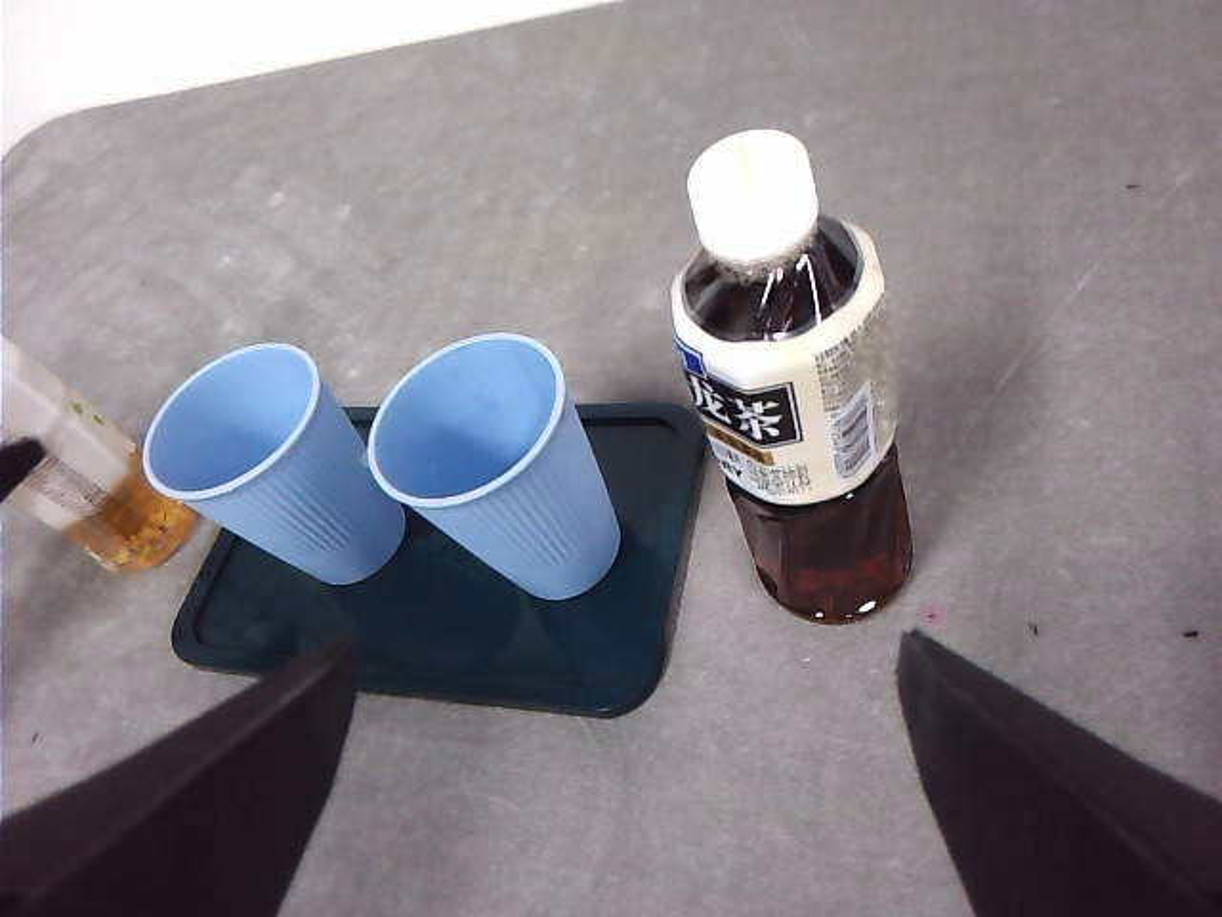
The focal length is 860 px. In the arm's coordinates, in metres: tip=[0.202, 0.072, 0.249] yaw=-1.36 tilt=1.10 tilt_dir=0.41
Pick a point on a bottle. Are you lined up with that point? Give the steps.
Bottle: pixel (778, 316)
Spot straight below the gripper: below the image
Error right in the image ≈ 0.024 m
Error up in the image ≈ 0.116 m
Image right, in the arm's axes = (cos(yaw), sin(yaw)) = (cos(-1.36), sin(-1.36)) = (0.209, -0.978)
Image up, in the arm's axes = (-sin(yaw), cos(yaw)) = (0.978, 0.209)
Move = error right × image right + error up × image up = 0.024 × (0.209, -0.978) + 0.116 × (0.978, 0.209) = (0.118, 0.001) m
Goal = tip + move = (0.202, 0.072) + (0.118, 0.001) = (0.320, 0.073) m
Distance to move = √(0.118² + 0.001²) = 0.118 m
Lined up (within 0.02 m)? 0.118 ≥ 0.02, so no
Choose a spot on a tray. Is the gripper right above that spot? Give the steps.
Tray: pixel (440, 625)
Spot straight below the gripper: below the image
Error right in the image ≈ -0.170 m
Error up in the image ≈ 0.142 m
Image right, in the arm's axes = (cos(yaw), sin(yaw)) = (cos(-1.36), sin(-1.36)) = (0.209, -0.978)
Image up, in the arm's axes = (-sin(yaw), cos(yaw)) = (0.978, 0.209)
Move = error right × image right + error up × image up = -0.170 × (0.209, -0.978) + 0.142 × (0.978, 0.209) = (0.103, 0.196) m
Goal = tip + move = (0.202, 0.072) + (0.103, 0.196) = (0.305, 0.268) m
Distance to move = √(0.103² + 0.196²) = 0.221 m
Lined up (within 0.02 m)? 0.221 ≥ 0.02, so no
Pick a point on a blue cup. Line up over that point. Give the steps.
Blue cup: pixel (252, 444)
Spot straight below the gripper: below the image
Error right in the image ≈ -0.235 m
Error up in the image ≈ 0.209 m
Image right, in the arm's axes = (cos(yaw), sin(yaw)) = (cos(-1.36), sin(-1.36)) = (0.209, -0.978)
Image up, in the arm's axes = (-sin(yaw), cos(yaw)) = (0.978, 0.209)
Move = error right × image right + error up × image up = -0.235 × (0.209, -0.978) + 0.209 × (0.978, 0.209) = (0.155, 0.274) m
Goal = tip + move = (0.202, 0.072) + (0.155, 0.274) = (0.357, 0.346) m
Distance to move = √(0.155² + 0.274²) = 0.315 m
Lined up before moving (within 0.02 m)? 0.315 ≥ 0.02, so no
